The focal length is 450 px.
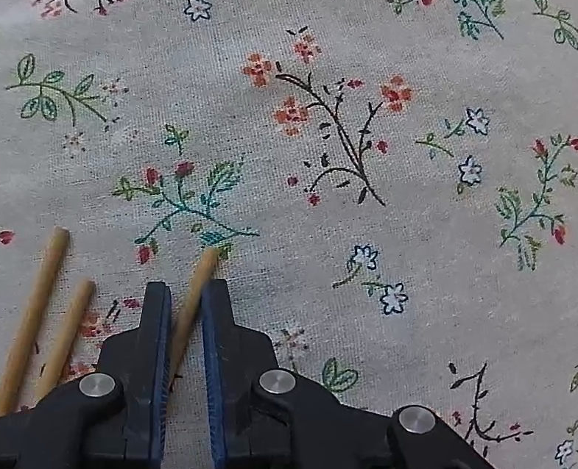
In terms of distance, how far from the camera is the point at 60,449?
2.35 inches

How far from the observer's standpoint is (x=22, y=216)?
0.125 m

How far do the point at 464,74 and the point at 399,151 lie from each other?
0.131 feet

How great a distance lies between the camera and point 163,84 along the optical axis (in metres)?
0.134

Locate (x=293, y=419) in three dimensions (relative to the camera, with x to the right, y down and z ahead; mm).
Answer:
(2, 33, 76)

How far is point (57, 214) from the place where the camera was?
12.7 cm

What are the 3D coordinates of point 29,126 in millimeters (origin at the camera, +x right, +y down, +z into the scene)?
(-85, -35, 128)

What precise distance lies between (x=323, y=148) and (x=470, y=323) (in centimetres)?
7.2

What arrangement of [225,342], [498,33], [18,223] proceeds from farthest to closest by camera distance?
[498,33] > [18,223] > [225,342]

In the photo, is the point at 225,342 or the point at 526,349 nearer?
the point at 225,342

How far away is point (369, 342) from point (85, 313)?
85 millimetres

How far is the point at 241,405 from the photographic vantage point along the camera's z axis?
0.082m

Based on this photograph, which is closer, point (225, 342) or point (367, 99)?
point (225, 342)

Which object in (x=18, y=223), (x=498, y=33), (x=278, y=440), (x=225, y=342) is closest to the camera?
(x=278, y=440)

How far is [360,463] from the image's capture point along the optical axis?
0.239 ft

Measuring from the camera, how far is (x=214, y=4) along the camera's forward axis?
0.453 ft

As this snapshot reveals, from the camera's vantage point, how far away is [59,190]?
0.418ft

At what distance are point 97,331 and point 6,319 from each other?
3.2 centimetres

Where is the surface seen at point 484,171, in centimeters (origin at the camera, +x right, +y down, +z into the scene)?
(6.6, -1.9, 13.9)

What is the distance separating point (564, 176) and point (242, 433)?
137mm

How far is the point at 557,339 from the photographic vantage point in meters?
0.136

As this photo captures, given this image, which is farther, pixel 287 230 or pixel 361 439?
pixel 287 230

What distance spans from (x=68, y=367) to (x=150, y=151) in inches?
2.84
